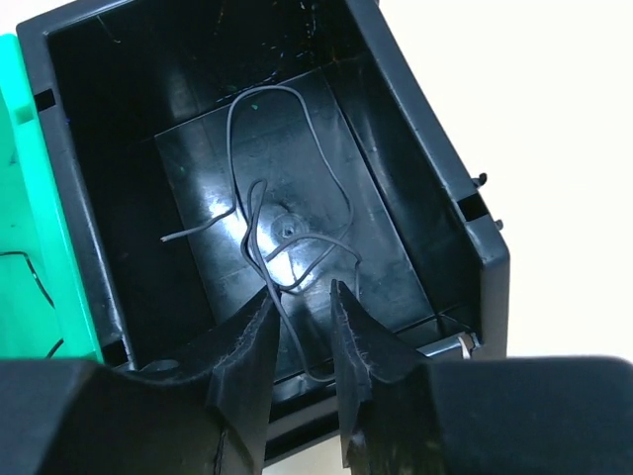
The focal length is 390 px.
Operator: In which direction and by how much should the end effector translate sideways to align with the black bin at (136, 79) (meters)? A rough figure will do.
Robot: Left by 0.07 meters
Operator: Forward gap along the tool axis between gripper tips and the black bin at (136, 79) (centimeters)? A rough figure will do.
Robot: 8 centimeters
